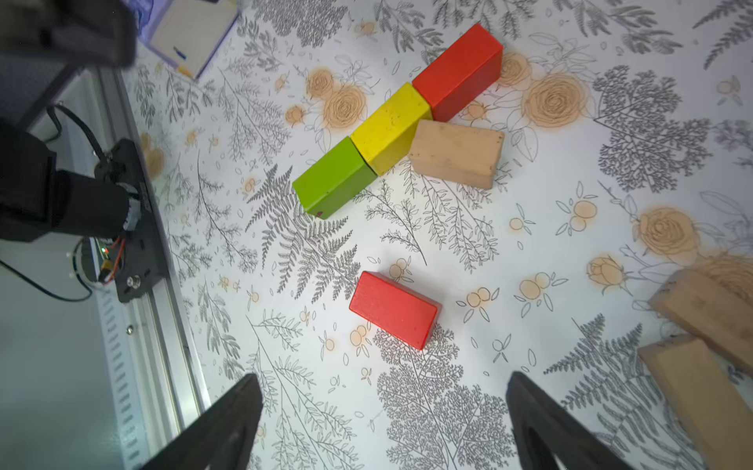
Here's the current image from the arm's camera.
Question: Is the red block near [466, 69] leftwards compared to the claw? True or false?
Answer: false

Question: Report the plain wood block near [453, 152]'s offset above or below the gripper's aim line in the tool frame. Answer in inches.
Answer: up: 2.1 inches

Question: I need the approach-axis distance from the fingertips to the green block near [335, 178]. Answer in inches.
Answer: 6.0 inches

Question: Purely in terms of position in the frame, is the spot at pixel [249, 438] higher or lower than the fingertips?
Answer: lower

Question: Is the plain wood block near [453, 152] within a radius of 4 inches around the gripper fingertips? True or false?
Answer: false

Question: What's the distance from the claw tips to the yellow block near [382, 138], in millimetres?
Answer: 169 millimetres

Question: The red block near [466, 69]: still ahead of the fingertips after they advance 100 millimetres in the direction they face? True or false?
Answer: true

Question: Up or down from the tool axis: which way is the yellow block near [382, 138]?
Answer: up

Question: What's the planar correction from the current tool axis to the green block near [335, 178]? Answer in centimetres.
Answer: left: 3.8 centimetres, then up: 3.1 centimetres

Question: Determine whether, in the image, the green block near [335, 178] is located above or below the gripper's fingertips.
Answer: above

